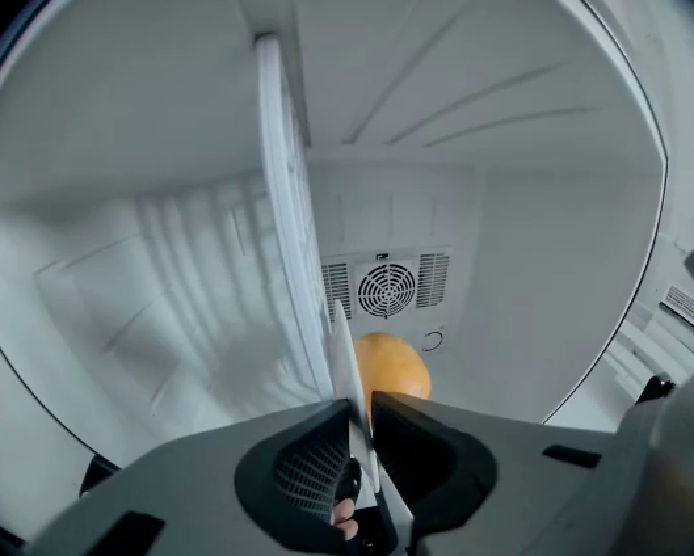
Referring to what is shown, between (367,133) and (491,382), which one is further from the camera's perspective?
(491,382)

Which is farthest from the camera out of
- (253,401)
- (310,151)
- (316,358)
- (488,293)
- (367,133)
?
(253,401)

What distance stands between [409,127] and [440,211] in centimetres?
13.3

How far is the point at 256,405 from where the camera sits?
0.905 ft

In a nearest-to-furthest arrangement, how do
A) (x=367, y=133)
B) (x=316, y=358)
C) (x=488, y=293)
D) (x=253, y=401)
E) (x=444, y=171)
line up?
(x=316, y=358), (x=367, y=133), (x=444, y=171), (x=488, y=293), (x=253, y=401)

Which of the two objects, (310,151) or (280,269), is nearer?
(310,151)

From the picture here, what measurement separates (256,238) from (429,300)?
24.6 centimetres

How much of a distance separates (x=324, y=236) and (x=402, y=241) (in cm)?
9.4

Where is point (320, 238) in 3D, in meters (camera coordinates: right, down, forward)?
(-0.030, -0.046, 0.224)

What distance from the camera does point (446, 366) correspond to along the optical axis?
0.310 m

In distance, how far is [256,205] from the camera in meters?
0.198

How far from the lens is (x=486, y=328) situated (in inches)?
9.41

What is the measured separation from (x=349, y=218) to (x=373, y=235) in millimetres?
34

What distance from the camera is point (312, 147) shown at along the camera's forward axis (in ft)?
0.541

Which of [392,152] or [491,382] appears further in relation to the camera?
[491,382]

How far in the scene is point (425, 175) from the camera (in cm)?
20.8

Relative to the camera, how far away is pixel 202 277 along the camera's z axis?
21.5cm

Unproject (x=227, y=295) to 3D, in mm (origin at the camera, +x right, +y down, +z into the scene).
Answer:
(-150, 20, 231)

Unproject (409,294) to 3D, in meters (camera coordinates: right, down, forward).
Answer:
(0.087, 0.022, 0.264)

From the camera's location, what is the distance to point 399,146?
167mm

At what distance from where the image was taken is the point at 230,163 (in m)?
0.150

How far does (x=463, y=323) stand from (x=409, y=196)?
0.222m

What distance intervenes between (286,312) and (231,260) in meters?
0.094
